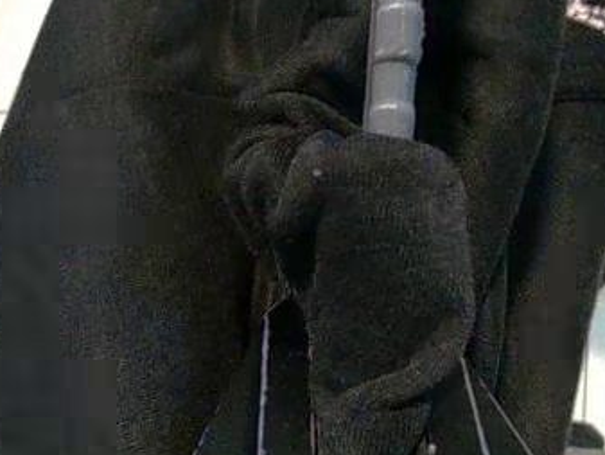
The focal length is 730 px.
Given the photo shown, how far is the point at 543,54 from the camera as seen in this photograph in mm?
104

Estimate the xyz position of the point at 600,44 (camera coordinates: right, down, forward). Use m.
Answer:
(0.058, -0.036, 0.140)

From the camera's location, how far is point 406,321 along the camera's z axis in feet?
0.23

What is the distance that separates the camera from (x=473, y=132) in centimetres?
10.2

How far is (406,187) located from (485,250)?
0.116 ft

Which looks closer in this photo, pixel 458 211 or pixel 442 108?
pixel 458 211

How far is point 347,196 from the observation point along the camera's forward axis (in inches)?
2.77

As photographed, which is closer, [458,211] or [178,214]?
[458,211]

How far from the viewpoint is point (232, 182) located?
0.315 ft

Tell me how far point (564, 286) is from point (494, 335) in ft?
0.09

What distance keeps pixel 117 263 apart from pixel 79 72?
0.05 metres

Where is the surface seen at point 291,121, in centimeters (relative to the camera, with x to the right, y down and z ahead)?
(-0.1, -1.5, 9.9)

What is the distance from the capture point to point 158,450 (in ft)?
0.33

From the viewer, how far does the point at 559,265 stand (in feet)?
0.42

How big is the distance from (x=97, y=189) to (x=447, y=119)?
2.42 inches

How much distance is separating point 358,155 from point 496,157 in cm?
3.7

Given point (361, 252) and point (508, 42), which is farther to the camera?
point (508, 42)

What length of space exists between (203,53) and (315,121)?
0.06m

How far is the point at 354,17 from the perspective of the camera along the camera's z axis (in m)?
0.11

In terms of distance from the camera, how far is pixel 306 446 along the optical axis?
0.07 m

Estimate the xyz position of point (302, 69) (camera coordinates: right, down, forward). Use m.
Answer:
(0.000, -0.023, 0.104)
